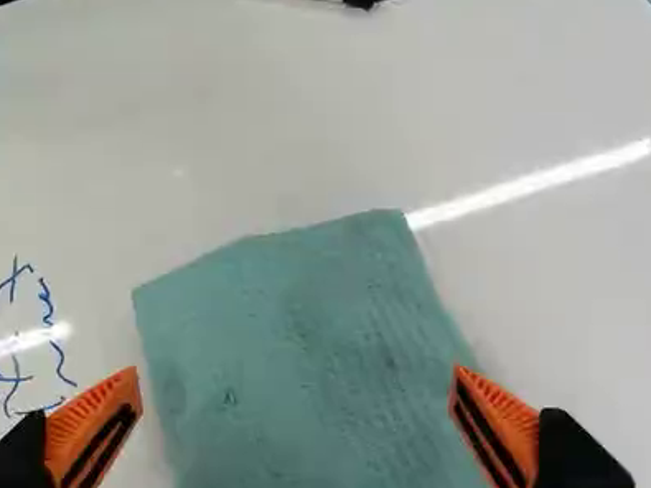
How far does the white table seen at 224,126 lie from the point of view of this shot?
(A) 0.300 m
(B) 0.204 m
(A)
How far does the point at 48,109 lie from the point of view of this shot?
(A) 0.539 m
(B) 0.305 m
(B)
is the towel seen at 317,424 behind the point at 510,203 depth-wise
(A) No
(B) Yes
(A)
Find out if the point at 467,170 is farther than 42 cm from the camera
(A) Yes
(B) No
(B)
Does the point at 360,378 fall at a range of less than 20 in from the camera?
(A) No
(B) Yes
(B)
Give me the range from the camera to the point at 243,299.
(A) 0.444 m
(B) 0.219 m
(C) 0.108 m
(B)
